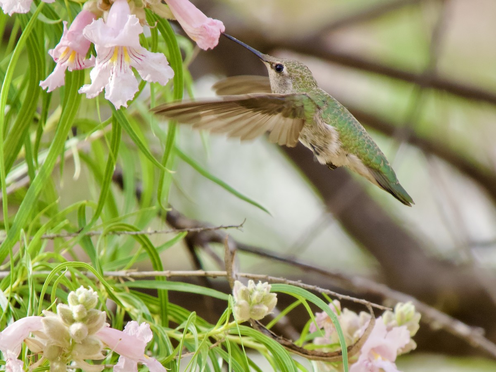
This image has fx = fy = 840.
Length of the hummingbird (longest side) (millimetres)? Roughly is fine.
117
When you look at this picture and think about how far things are from the camera, which would you say is nearer, the green leaf at pixel (176,288) or the hummingbird?
green leaf
Any idea how far the narrow willow-like leaf at pixel (176,93) is from the brown twig at pixel (141,232) (millimetres)? Roughly is fine.
57
